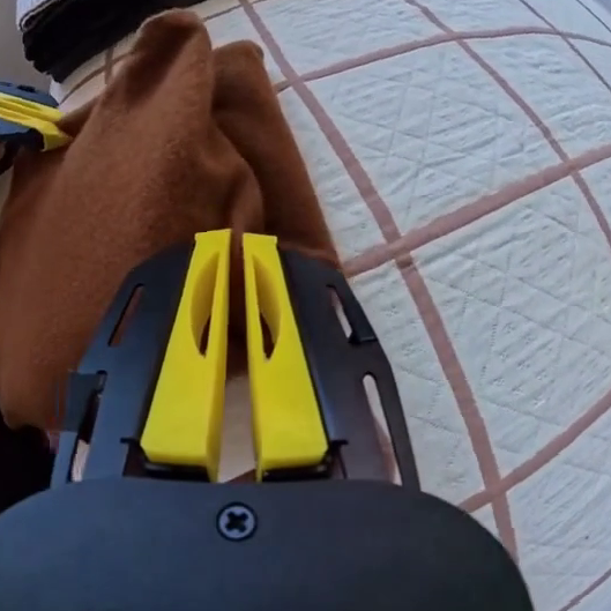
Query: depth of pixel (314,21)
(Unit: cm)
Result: The camera is separated from pixel (314,21) by 26.7 cm.
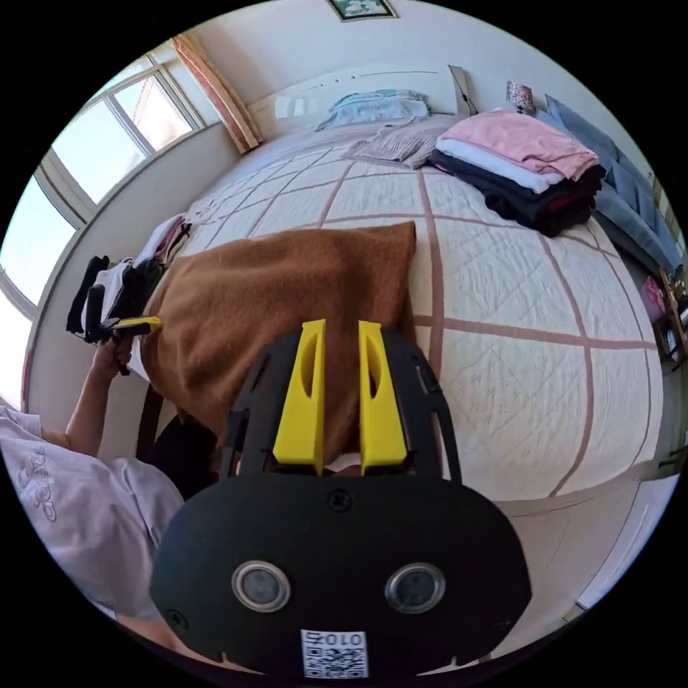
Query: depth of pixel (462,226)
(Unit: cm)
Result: The camera is separated from pixel (462,226) by 22.2 cm.
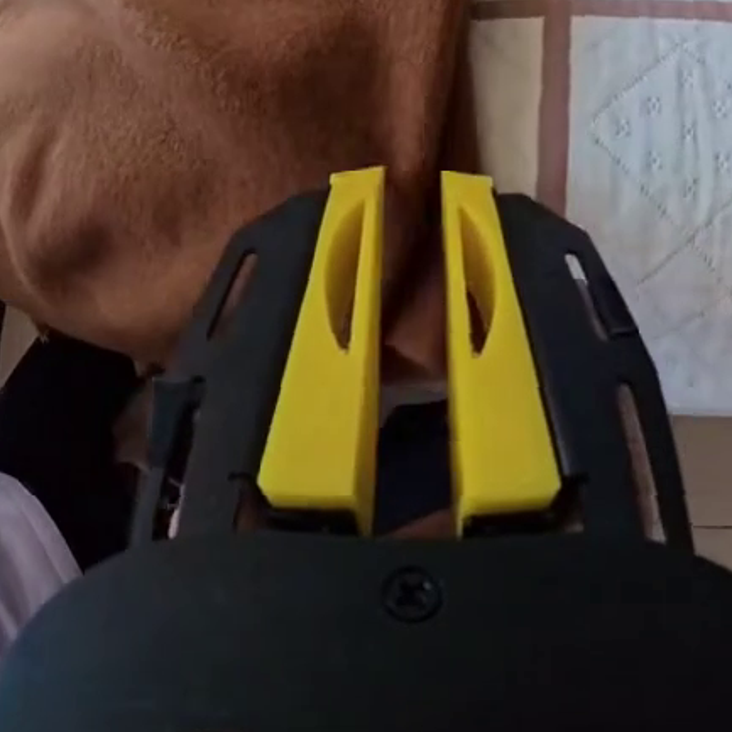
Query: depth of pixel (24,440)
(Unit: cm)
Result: The camera is separated from pixel (24,440) by 45.6 cm.
